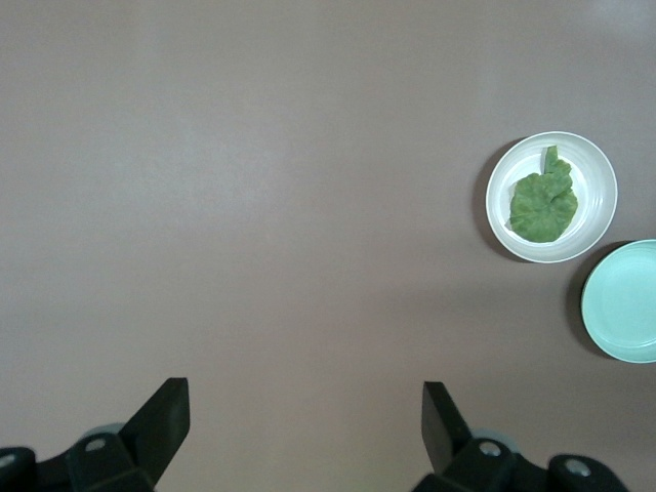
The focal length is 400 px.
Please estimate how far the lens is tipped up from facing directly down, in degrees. 6
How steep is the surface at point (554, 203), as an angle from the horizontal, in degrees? 7
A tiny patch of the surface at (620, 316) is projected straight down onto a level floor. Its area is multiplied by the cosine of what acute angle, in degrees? 1
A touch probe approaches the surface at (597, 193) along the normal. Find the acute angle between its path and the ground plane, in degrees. 70
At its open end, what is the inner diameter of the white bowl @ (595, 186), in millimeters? 180
